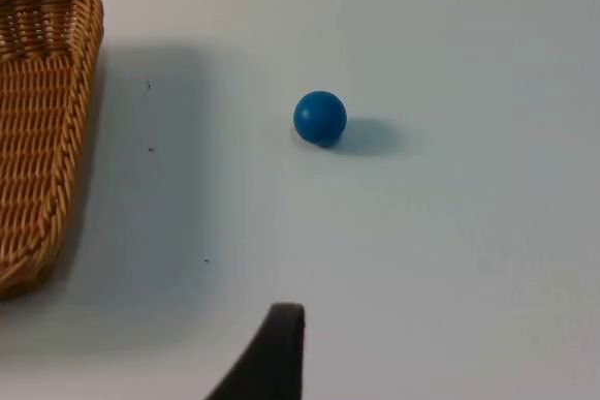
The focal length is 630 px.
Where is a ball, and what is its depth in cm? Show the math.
Position in the image: (319, 117)
Endpoints: (308, 143), (331, 93)
Size in pixels = √((331 - 308)² + (143 - 93)²) = 55 px
Real size ≈ 4.2 cm
Depth = focal length × real size / size in pixels = 630 × 4.2 / 55 = 48.1 cm
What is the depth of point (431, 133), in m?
0.51
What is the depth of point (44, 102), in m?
0.51
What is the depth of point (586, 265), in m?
0.43
